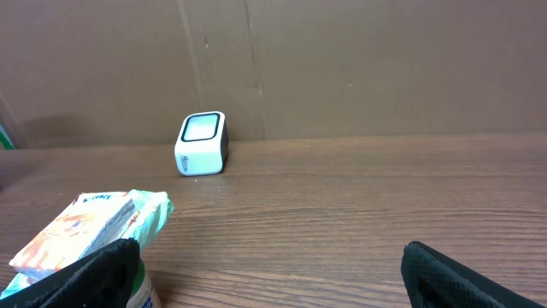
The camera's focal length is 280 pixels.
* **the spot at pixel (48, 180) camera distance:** 61 cm.
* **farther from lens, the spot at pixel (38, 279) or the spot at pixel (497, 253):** The spot at pixel (497, 253).
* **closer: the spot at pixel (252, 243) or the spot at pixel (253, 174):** The spot at pixel (252, 243).
